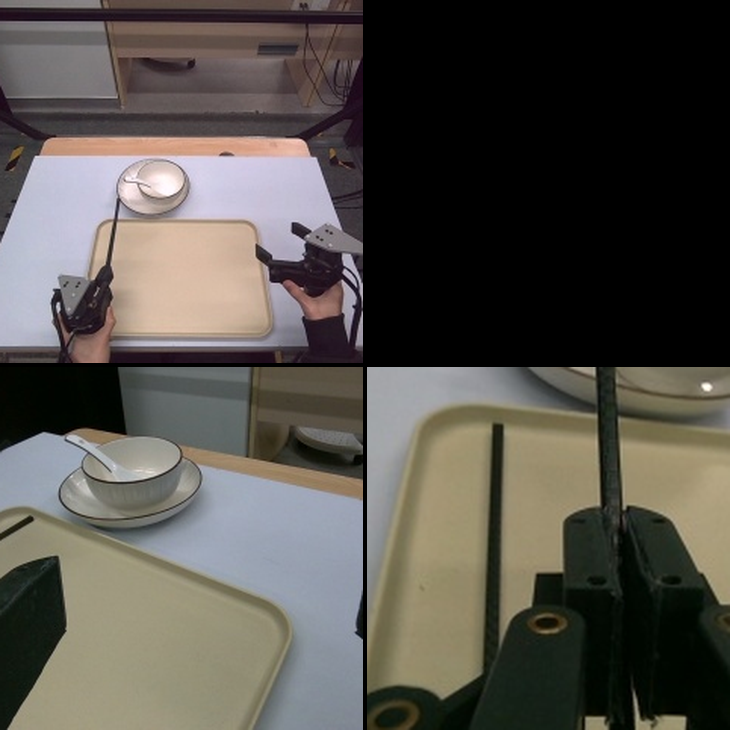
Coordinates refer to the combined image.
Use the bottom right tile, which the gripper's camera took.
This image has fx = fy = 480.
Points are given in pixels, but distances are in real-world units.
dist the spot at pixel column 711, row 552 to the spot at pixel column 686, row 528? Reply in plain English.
Straight line: 16 mm.
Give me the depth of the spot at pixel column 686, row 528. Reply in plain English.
It's 221 mm away.
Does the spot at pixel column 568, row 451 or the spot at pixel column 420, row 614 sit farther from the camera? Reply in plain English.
The spot at pixel column 568, row 451 lies farther out.
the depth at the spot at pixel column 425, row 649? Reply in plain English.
Around 155 mm.
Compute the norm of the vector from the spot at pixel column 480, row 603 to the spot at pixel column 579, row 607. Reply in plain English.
About 100 mm.
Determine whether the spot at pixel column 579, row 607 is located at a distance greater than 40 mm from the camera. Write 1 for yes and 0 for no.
1
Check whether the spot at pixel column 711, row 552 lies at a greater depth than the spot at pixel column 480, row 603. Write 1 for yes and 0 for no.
1
